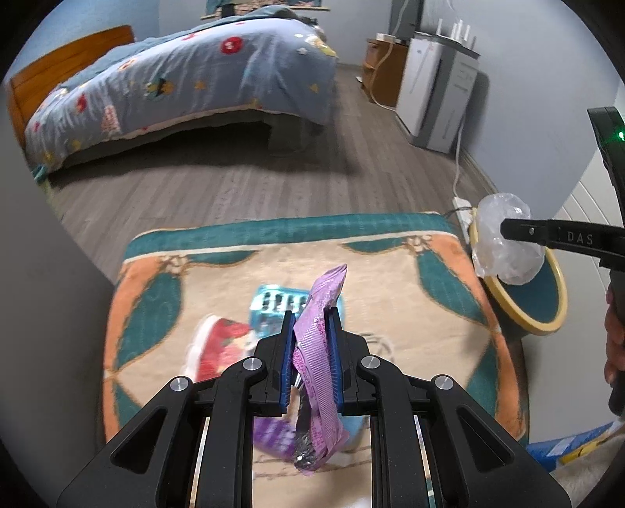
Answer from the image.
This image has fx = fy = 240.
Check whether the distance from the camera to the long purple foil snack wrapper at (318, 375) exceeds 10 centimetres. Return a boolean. false
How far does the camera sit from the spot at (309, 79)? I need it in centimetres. about 59.8 centimetres
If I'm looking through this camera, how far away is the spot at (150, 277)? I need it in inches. about 10.1 inches
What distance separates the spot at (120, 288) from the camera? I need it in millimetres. about 242 millimetres
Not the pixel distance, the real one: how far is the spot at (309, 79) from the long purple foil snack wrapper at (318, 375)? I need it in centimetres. about 78.9 centimetres
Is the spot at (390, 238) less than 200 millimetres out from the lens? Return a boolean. false
